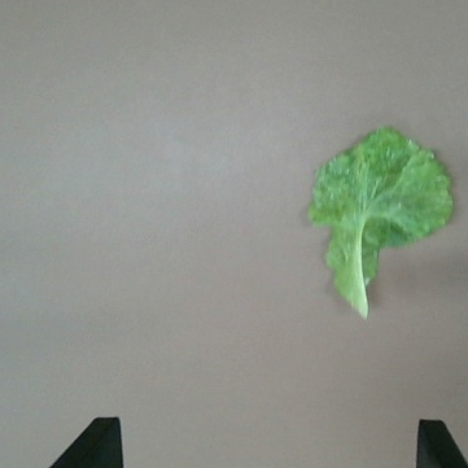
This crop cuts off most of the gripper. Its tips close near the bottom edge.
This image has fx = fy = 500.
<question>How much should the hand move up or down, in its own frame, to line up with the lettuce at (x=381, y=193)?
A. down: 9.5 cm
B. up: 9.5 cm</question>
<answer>B. up: 9.5 cm</answer>
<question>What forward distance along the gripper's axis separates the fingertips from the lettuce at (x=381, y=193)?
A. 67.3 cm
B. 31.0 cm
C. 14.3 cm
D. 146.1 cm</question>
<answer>B. 31.0 cm</answer>
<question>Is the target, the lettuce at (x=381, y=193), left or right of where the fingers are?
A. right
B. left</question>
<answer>A. right</answer>
